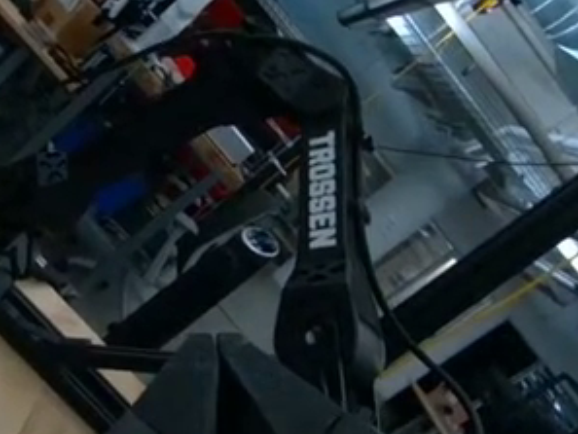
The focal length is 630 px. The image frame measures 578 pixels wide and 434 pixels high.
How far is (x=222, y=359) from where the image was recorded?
9.4 centimetres

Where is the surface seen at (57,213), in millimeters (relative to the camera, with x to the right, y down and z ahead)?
(-235, -5, 612)

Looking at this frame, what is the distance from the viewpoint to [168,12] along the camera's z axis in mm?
2554

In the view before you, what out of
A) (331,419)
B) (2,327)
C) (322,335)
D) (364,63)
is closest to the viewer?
(331,419)

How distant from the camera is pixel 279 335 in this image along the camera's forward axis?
41.8 cm

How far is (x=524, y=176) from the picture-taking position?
5.32 meters

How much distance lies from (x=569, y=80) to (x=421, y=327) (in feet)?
13.49

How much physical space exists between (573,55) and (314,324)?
4.11 metres

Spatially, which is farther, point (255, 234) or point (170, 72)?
point (170, 72)

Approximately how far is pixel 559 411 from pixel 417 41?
2.93 meters

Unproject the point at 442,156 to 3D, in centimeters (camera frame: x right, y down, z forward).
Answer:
(118.0, -46.8, 538.3)

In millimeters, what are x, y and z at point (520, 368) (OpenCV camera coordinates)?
(1750, 1187, 5220)

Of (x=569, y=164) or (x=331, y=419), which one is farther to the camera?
(x=569, y=164)

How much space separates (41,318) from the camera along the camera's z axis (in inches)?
27.65

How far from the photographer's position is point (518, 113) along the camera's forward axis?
4.93 m

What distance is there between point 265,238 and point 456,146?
377.3 centimetres

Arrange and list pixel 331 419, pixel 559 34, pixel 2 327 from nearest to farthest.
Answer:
pixel 331 419, pixel 2 327, pixel 559 34

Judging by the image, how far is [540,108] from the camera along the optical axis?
4877mm

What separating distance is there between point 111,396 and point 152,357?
0.11 metres

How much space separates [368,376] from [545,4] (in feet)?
13.41

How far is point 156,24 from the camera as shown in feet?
8.45

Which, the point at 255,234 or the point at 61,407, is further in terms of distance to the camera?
the point at 255,234

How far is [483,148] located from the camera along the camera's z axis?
5405 mm
